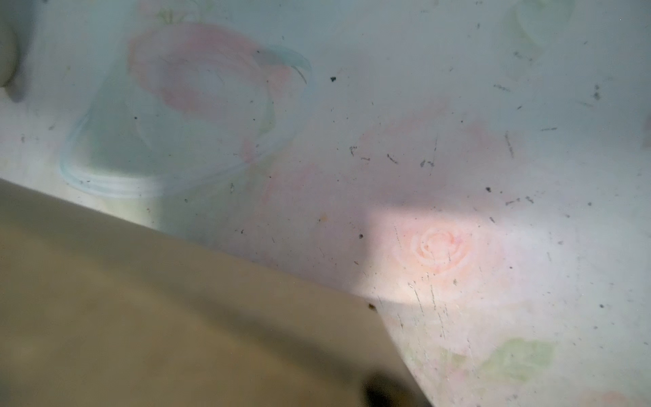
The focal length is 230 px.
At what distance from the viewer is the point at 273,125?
194 millimetres

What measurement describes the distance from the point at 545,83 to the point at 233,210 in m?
0.251

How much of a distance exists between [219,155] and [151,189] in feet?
0.255

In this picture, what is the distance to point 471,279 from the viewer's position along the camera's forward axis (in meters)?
0.169

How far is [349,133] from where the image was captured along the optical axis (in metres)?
0.183

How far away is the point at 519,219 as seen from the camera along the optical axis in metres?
0.162

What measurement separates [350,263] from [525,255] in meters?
0.124

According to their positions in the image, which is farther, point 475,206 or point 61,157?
point 61,157

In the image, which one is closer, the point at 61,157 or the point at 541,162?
the point at 541,162

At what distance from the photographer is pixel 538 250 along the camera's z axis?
0.527 feet

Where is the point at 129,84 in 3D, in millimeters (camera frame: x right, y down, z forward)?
(-194, -115, 220)

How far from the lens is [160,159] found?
8.51 inches

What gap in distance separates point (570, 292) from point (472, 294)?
0.062 m

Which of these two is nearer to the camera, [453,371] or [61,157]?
[453,371]

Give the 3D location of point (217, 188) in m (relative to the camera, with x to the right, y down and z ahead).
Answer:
(-0.102, -0.020, 0.206)

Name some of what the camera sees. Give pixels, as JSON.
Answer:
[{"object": "cardboard", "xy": [176, 299]}]

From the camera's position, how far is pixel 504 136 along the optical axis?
0.533 ft

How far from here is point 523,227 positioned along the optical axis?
0.162 m
